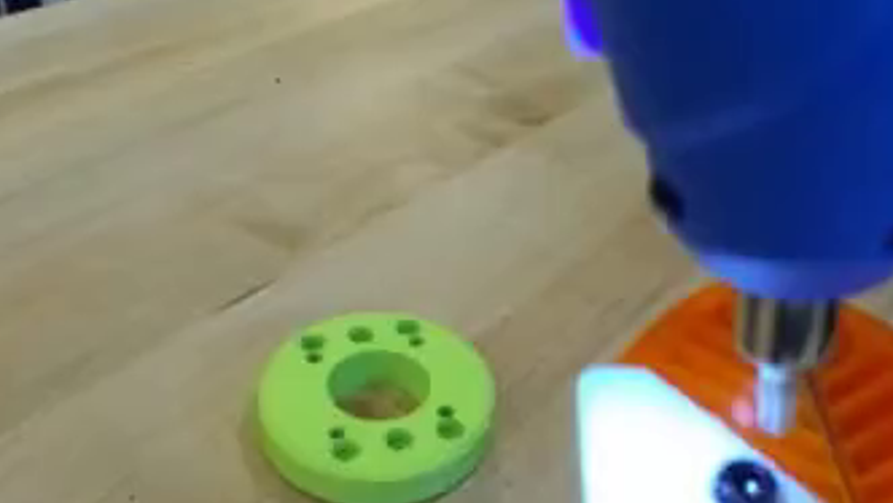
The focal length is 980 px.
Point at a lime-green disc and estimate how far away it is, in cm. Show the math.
Location: (372, 410)
Edges: (260, 382), (485, 438)
Apparent size = sqrt((485 - 260)**2 + (438 - 382)**2) = 232 px
Physical size ~ 8.7 cm
Depth = focal length * physical size / apparent size = 980 * 8.7 / 232 = 36.8 cm
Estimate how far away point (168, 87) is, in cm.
57.4
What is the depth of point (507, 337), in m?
0.431
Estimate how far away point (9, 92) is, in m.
0.548
